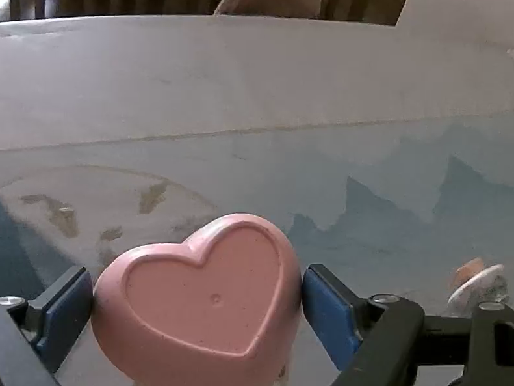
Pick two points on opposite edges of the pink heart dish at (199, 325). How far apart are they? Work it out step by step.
Real span ≈ 6.0 cm
Edges: (93, 291), (299, 320)
Span in the image = √((299 - 93)² + (320 - 291)²) = 208 px
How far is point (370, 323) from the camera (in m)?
0.104
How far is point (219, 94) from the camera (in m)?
0.429
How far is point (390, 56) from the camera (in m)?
0.532
